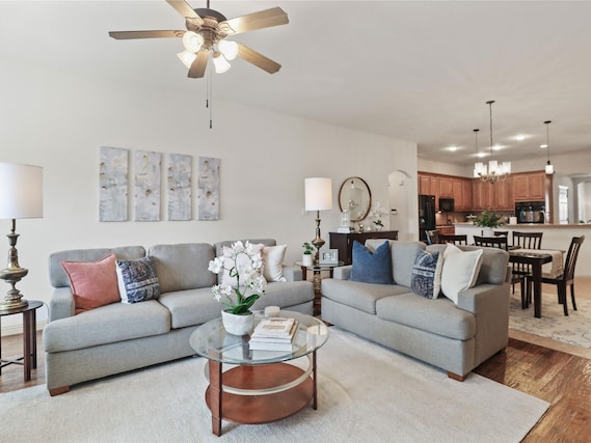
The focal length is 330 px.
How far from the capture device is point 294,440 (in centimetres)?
173

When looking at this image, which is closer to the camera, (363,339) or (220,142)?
(363,339)

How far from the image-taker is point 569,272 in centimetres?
381

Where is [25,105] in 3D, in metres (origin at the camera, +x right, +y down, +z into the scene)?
(-2.75, -1.19, 3.37)

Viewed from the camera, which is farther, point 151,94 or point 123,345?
point 151,94

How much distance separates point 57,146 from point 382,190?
5202mm

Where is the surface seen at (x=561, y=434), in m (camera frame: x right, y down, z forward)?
(1.44, 1.15, 1.76)

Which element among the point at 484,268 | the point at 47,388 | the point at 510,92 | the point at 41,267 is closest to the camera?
the point at 47,388

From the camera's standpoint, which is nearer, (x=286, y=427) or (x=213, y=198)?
(x=286, y=427)

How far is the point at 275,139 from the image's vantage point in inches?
198

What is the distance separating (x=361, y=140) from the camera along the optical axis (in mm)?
6130

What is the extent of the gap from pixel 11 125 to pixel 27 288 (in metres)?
1.67

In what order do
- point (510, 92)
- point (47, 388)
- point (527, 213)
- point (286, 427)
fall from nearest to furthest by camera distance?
point (286, 427), point (47, 388), point (510, 92), point (527, 213)

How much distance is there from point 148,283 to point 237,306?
1189 mm

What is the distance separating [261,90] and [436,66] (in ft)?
6.72

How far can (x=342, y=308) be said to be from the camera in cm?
328

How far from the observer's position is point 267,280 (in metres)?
3.48

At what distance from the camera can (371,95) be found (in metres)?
4.29

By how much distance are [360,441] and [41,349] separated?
291 cm

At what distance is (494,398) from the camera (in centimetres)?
208

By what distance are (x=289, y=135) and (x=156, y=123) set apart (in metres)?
1.98

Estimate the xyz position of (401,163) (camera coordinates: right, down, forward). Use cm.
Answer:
(219, -120, 675)

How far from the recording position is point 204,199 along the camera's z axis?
4.34 metres
